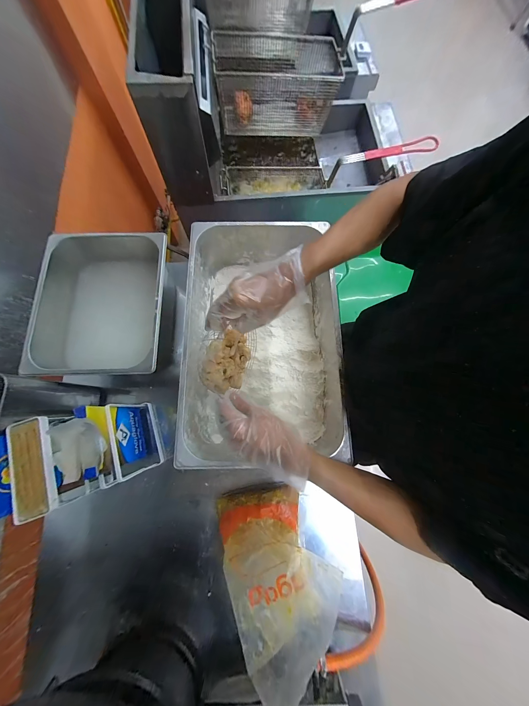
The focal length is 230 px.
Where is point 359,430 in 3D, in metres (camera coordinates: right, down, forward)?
(0.162, 0.133, 0.389)

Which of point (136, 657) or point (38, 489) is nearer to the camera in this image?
point (38, 489)

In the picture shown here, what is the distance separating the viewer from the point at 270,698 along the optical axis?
322 mm

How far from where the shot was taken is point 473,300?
32.4cm

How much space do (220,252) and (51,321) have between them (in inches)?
18.32

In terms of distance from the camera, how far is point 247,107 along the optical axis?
2.156ft

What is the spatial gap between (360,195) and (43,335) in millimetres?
962

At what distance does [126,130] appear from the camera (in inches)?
40.77

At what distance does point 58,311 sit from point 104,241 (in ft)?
0.725

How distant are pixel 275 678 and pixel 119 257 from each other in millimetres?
865

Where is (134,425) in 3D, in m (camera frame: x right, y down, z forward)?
(-0.291, 0.163, 0.511)

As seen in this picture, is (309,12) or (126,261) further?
(309,12)

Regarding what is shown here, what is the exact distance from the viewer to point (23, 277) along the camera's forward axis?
23.28 inches

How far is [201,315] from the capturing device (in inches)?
21.23

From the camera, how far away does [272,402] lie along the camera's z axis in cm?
55.7

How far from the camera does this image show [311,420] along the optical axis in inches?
21.20

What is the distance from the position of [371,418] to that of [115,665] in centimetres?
61.1

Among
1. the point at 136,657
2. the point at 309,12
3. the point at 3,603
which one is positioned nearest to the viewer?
the point at 136,657

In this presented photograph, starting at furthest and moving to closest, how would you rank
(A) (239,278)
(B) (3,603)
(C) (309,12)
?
(C) (309,12)
(B) (3,603)
(A) (239,278)

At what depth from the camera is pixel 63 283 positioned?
1.838 feet

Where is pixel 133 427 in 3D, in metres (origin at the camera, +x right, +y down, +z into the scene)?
(-0.291, 0.164, 0.505)

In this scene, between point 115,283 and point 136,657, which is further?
point 115,283

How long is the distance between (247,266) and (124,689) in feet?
2.748
